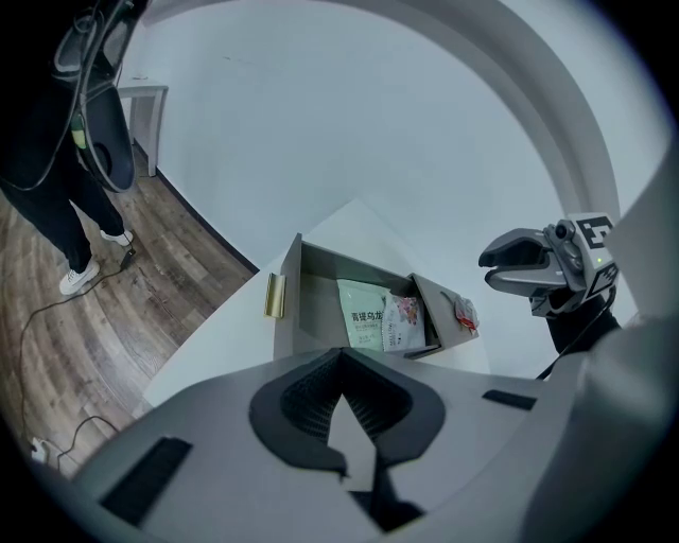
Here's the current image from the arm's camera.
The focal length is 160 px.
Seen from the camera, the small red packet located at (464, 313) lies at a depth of 28 cm.
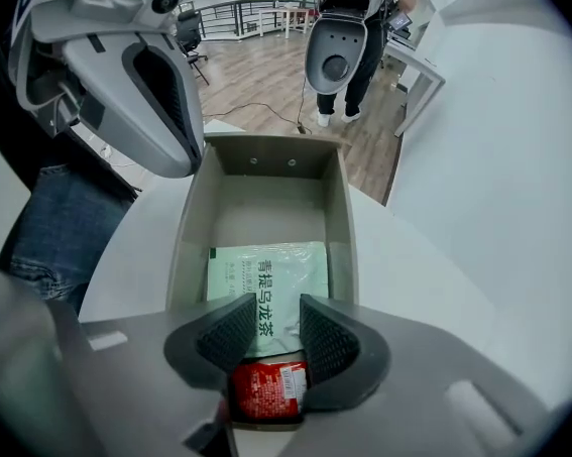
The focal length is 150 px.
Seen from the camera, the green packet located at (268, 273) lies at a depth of 12 cm.
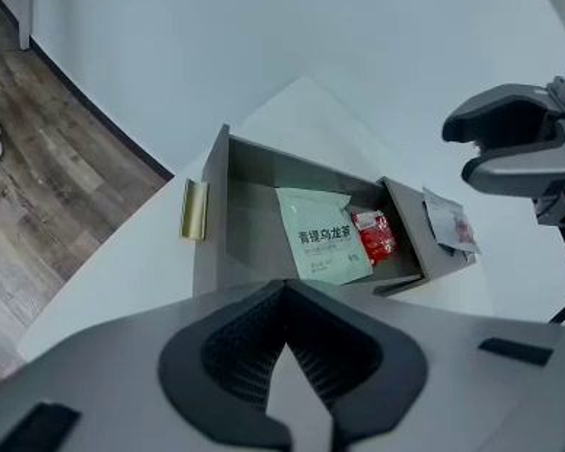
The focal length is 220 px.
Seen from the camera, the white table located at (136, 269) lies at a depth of 13 cm.
